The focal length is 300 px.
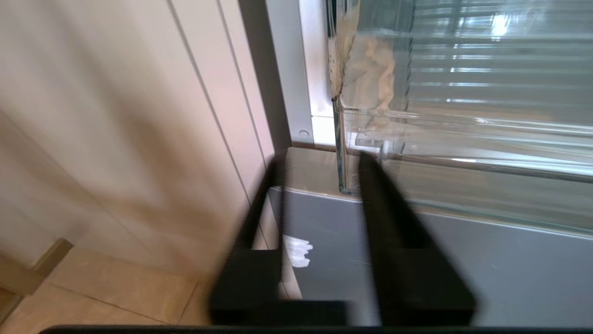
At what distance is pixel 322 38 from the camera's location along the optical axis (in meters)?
0.28

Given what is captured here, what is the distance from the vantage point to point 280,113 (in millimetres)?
376

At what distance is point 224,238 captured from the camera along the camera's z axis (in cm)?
71.9

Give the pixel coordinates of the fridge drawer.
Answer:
(463, 135)

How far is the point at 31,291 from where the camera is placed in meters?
1.12
